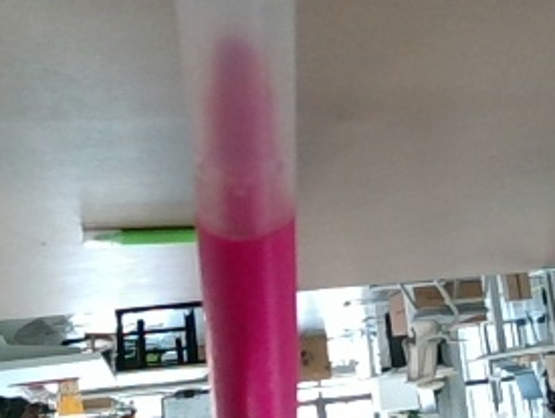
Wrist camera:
Please tell me the depth of the magenta pen at pixel [247, 332] as seen from the camera.
0.125 metres.

how much further back is the point at [321, 239] compared to the point at [140, 174]
0.263 metres.

How far away does the point at [394, 229] sit from the point where this was shot?
0.834 metres.

Now find how far the point at [303, 1] is from the magenta pen at pixel [247, 332].
0.258 metres.

depth from camera for the point at [467, 249]
0.991 metres.

As seen in the photo, which lies farther from the camera: the point at [281, 362] or the point at [303, 1]?
The point at [303, 1].

What is the depth value of the point at [497, 245]?
0.981 metres.

